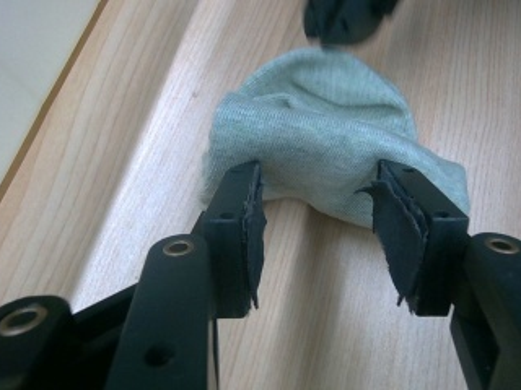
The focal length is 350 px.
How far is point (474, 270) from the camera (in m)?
0.069
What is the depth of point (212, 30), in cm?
16.7
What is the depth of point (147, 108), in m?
0.153
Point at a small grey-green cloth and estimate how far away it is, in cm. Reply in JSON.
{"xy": [315, 117], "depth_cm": 9.4}
